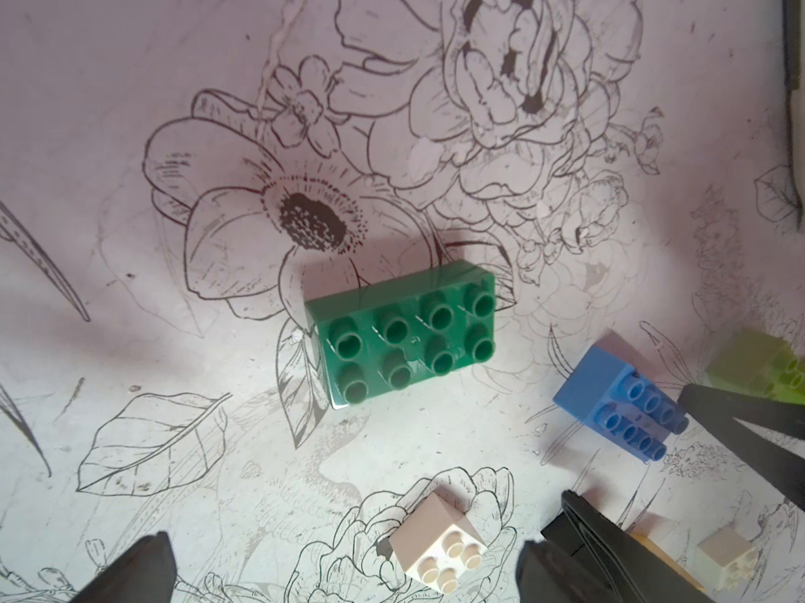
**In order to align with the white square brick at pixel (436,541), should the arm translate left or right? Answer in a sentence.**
To bring the tool in line with the white square brick at pixel (436,541), nudge it right.

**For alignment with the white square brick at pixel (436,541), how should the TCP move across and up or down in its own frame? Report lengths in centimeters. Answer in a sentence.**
To line the gripper up with the white square brick at pixel (436,541) in its own frame, it should move 3.9 centimeters right and 6.8 centimeters down.

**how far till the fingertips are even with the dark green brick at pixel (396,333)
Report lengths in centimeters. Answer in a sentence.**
The approach depth from the fingertips to the dark green brick at pixel (396,333) is about 5.2 centimeters.

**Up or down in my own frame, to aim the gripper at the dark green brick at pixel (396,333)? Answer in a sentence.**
For pointing at the dark green brick at pixel (396,333), the required vertical shift in the gripper frame is up.

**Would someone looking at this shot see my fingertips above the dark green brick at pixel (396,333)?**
No.

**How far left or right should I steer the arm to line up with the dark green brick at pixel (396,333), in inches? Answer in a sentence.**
The arm's lateral step to align the jaws with the dark green brick at pixel (396,333) is 0.6 inches right.

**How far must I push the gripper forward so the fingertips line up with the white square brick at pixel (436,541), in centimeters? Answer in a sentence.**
Measured along the approach axis, the fingertips are short of the white square brick at pixel (436,541) by 5.7 centimeters.

